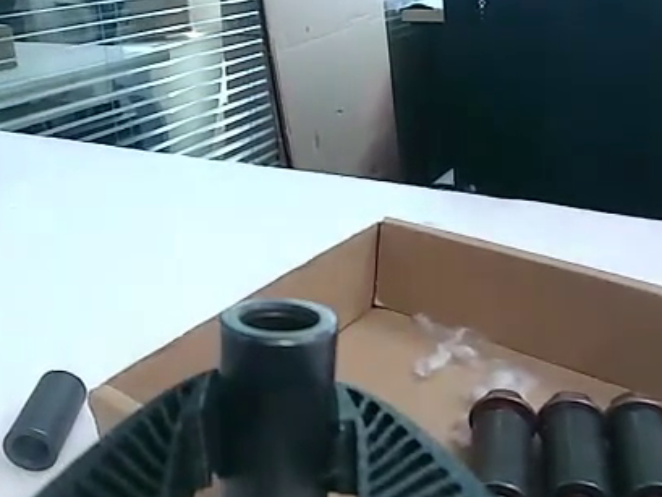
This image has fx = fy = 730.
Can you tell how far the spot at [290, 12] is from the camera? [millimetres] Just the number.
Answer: 1404
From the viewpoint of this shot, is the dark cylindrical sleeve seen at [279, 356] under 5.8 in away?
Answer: yes
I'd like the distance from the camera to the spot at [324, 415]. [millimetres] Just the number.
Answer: 114
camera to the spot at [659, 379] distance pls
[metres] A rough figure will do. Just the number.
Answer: 0.26
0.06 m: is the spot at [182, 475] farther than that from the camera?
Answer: yes
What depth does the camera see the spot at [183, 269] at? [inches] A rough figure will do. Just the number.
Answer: 15
